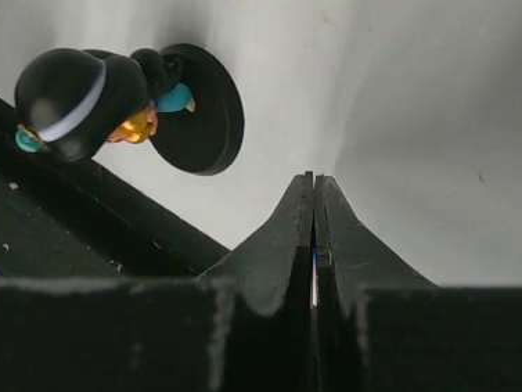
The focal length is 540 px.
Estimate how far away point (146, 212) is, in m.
0.231
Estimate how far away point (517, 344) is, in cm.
3.2
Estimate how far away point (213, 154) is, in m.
0.184
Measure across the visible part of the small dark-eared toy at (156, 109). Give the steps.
Actual size ≈ 6.5 cm
Opposite edges: (17, 109), (243, 109)
Size in pixels = 243 - 17 = 226 px
